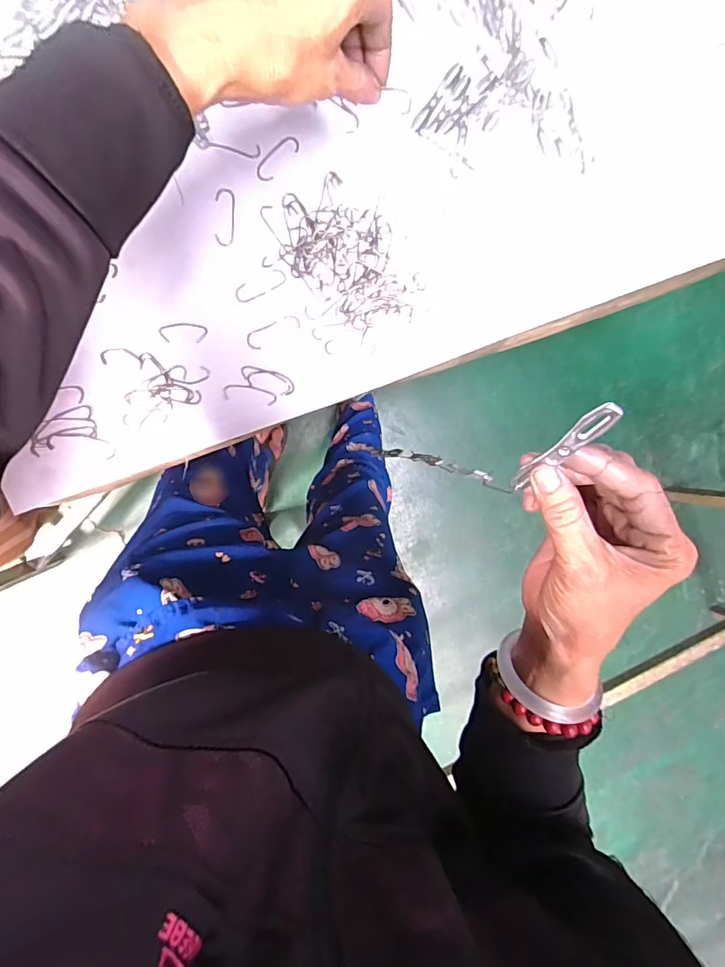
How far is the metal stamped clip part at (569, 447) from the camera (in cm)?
22.3
